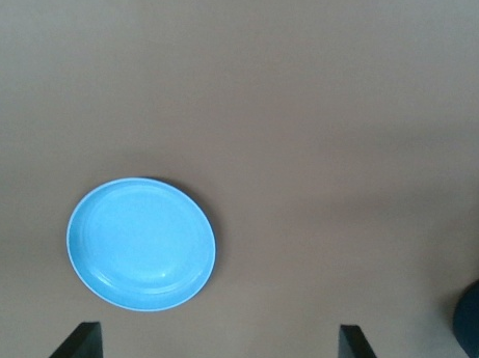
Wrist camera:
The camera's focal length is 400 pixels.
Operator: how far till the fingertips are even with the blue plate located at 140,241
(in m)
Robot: 0.388 m in the pointing direction.
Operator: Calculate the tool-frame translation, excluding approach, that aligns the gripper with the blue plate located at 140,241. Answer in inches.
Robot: It's 5.4 in to the left and 2.3 in down in the gripper's frame.
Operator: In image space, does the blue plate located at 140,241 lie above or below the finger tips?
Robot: The blue plate located at 140,241 appears above the finger tips in the shot.
